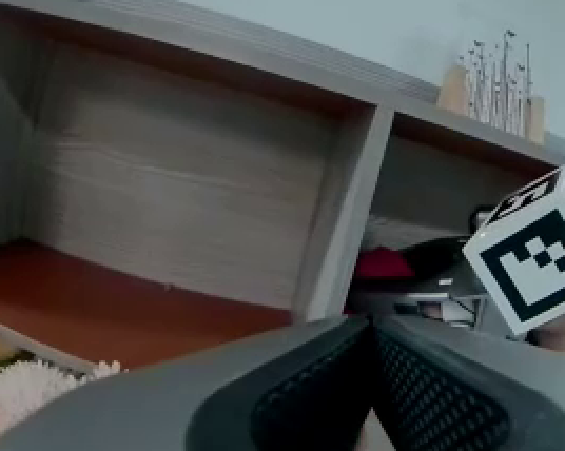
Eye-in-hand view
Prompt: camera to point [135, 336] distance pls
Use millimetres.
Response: 249 millimeters.

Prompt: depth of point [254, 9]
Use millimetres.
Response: 267 millimeters.

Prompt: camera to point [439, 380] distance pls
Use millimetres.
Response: 74 millimeters.

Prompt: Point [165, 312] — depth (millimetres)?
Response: 289 millimeters.

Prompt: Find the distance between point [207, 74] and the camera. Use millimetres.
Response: 237 millimeters.

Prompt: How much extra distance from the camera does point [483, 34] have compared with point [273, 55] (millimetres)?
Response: 64 millimeters.

